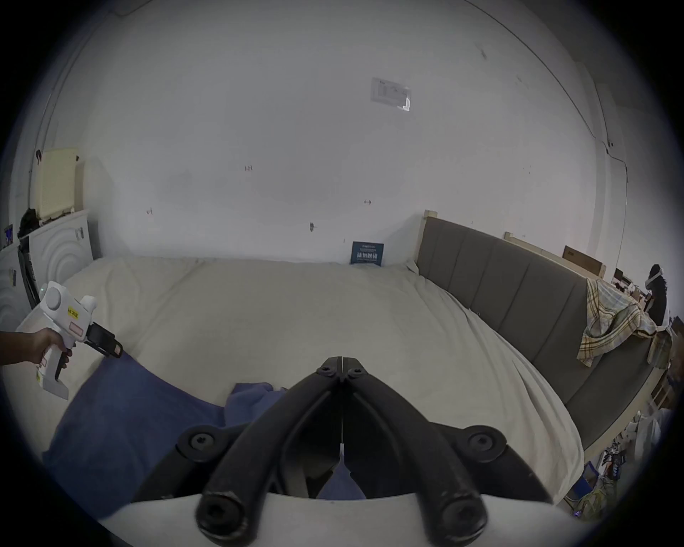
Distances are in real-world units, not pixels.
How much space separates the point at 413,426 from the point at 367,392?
27 mm

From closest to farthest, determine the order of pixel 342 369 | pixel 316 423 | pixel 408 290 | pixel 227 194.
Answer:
pixel 316 423 → pixel 342 369 → pixel 408 290 → pixel 227 194

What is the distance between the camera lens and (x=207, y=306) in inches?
20.95

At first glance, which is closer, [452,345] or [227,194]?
[452,345]

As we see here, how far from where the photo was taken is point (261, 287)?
0.691m

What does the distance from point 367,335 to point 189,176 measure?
3.647ft

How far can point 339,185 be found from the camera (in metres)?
0.942

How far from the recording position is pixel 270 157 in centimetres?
83.0

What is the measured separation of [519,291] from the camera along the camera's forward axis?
0.432m

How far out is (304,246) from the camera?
102.9 cm

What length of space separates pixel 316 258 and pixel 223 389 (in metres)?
0.823

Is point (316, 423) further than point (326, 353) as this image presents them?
No

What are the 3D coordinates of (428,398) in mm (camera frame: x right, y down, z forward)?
(175, 253, 337)

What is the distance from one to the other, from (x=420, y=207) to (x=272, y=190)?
0.800 metres

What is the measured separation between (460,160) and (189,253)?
167.4 centimetres

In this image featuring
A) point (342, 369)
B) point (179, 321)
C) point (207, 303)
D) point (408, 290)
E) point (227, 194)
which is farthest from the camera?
point (227, 194)

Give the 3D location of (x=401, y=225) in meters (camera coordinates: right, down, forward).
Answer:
(0.331, -0.269, 1.076)

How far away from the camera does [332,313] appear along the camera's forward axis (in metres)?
0.599

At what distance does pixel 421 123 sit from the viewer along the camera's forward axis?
0.861 meters

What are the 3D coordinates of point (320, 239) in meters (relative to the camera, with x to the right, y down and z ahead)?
(-0.109, -0.177, 1.030)

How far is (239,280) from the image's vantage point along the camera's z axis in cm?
71.9

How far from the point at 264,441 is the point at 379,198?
1.074 m

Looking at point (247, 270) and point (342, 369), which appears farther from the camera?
point (247, 270)
